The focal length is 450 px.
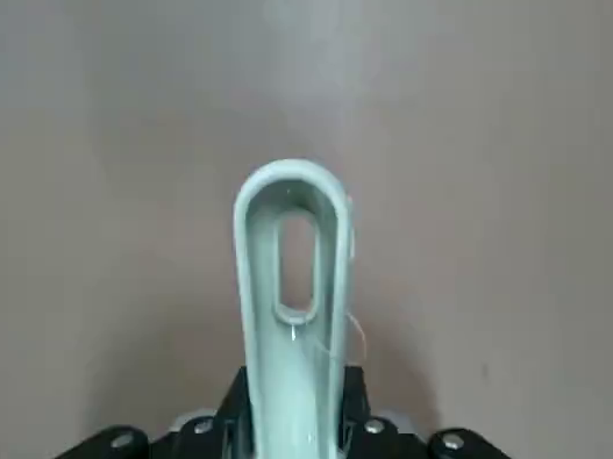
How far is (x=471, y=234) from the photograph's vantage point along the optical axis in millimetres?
293

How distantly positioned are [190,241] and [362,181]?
11.5cm

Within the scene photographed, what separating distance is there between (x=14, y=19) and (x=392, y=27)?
228mm

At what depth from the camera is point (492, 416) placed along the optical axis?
0.298 m

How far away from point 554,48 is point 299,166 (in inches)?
10.25

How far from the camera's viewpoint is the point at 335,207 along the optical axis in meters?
0.140

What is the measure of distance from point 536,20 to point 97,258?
1.047 feet

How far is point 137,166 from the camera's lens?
0.284 meters

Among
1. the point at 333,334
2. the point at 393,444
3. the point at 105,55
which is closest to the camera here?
the point at 393,444

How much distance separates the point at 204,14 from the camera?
0.282 m

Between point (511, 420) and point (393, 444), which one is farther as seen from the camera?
point (511, 420)

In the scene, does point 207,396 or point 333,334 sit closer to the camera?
point 333,334

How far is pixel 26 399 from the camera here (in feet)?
0.943

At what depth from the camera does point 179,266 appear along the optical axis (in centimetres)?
28.6

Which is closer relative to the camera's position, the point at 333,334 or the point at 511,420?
the point at 333,334

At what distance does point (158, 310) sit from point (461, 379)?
20.4cm

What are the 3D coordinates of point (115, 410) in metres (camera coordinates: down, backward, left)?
(0.116, -0.289, 0.122)

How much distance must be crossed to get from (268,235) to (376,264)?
17.0 cm

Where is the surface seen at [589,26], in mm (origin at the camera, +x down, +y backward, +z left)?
(-134, -290, -185)

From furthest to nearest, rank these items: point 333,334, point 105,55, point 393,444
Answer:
point 105,55
point 333,334
point 393,444

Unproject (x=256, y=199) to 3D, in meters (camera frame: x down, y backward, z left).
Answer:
(-0.008, -0.121, 0.013)

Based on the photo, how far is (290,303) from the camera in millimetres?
283

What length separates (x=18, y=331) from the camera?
285 mm
